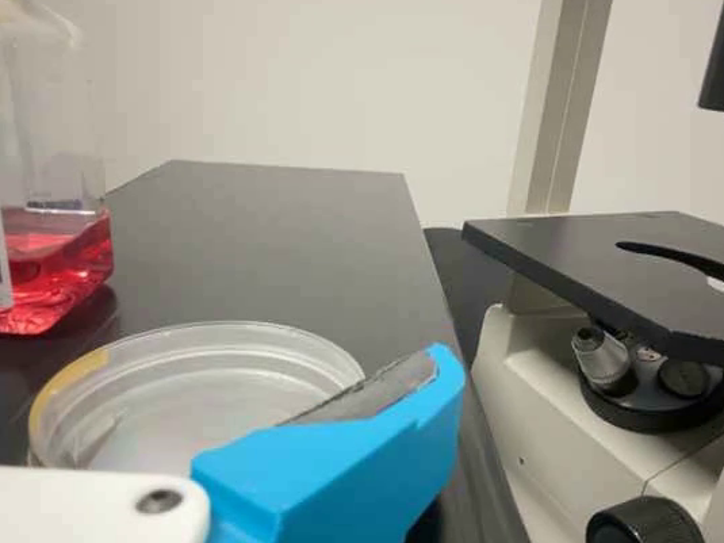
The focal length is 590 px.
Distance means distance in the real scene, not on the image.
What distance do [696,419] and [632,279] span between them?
84mm

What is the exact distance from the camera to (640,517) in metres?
0.257

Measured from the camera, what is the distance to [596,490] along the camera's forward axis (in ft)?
1.018

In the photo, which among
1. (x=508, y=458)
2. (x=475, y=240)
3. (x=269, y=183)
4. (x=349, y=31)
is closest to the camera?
(x=475, y=240)

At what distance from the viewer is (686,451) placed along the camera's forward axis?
287mm

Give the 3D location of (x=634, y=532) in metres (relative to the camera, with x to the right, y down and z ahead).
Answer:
(0.117, 0.112, 0.250)

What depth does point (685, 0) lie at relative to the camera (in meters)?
0.950

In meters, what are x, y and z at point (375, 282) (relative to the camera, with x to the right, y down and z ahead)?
(0.008, 0.006, 0.324)

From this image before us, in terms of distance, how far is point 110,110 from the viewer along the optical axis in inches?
41.33

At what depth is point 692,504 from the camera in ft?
0.860

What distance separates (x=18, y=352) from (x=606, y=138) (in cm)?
100.6

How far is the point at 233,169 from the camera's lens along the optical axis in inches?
23.82

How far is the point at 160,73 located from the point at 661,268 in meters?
0.936

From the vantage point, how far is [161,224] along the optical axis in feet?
1.339

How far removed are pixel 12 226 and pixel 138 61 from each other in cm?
88.7

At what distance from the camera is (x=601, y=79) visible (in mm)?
995

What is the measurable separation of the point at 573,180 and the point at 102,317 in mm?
320

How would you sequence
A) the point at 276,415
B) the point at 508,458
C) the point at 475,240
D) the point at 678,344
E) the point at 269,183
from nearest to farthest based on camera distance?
the point at 276,415 < the point at 678,344 < the point at 475,240 < the point at 508,458 < the point at 269,183

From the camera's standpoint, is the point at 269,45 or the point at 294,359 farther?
the point at 269,45

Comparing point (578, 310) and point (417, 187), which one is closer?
point (578, 310)

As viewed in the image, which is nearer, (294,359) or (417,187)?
(294,359)

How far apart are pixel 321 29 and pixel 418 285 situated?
0.781 m

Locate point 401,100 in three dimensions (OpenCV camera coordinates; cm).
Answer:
(6.8, -29.3, 102.1)
